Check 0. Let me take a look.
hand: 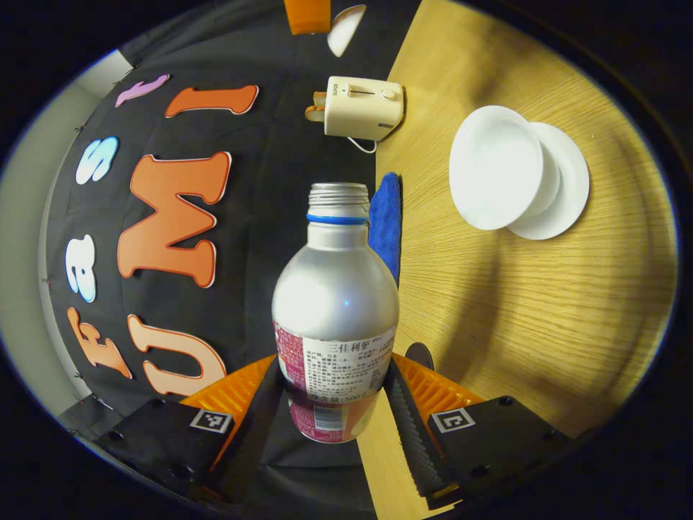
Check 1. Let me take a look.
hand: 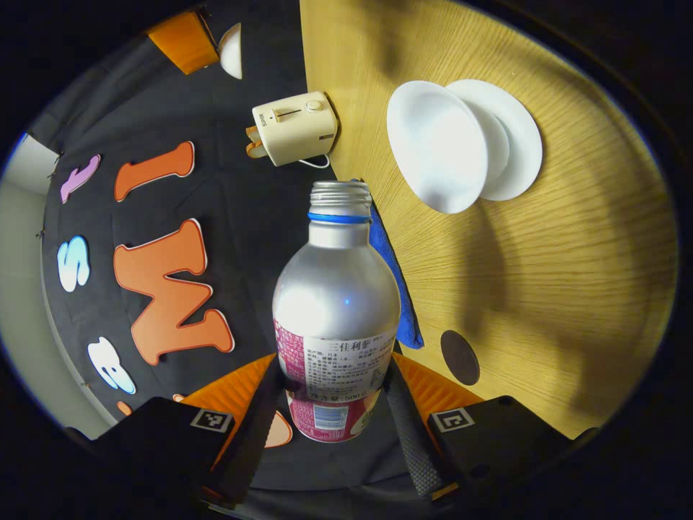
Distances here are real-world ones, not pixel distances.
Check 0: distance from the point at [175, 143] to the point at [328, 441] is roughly 776 mm
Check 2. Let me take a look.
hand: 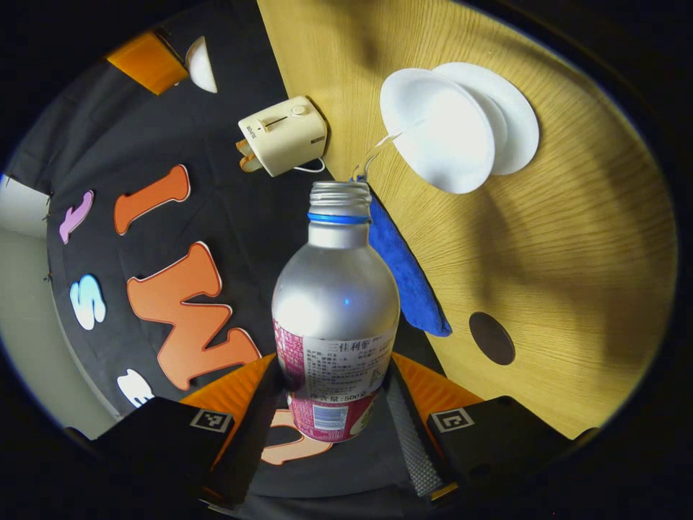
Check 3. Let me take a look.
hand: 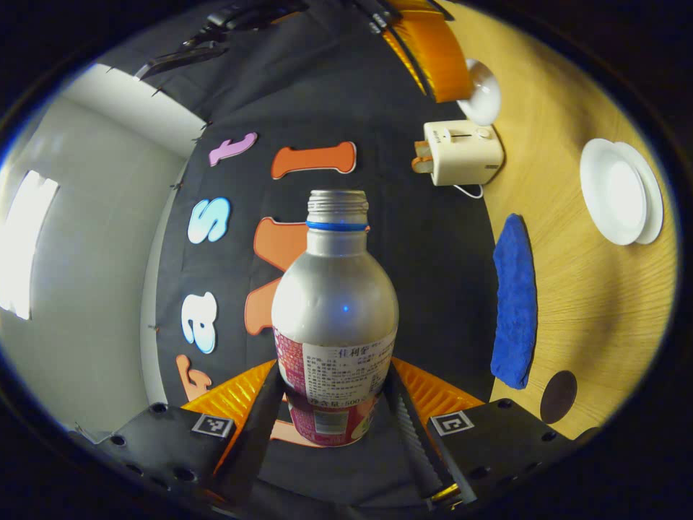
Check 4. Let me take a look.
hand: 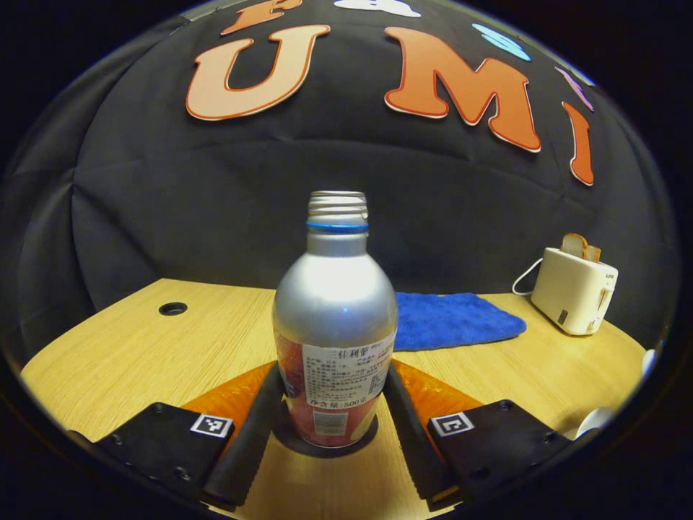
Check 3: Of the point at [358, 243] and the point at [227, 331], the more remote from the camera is the point at [227, 331].
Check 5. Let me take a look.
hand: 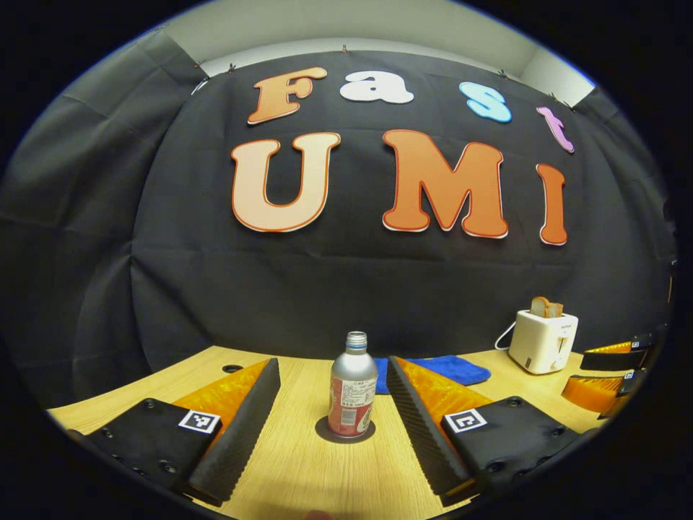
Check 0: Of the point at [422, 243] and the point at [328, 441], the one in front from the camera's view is the point at [328, 441].
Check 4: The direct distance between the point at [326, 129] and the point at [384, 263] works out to 283 mm.
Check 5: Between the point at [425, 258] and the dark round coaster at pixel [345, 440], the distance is 465 mm.
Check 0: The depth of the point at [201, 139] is 464 mm.
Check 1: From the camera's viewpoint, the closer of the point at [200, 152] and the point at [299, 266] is the point at [299, 266].
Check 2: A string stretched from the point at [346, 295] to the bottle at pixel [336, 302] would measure 5 mm.
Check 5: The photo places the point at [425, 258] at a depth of 538 mm.
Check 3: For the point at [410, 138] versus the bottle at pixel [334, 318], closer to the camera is the bottle at pixel [334, 318].
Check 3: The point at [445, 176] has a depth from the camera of 453 mm.
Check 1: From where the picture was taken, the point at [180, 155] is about 460 mm away.
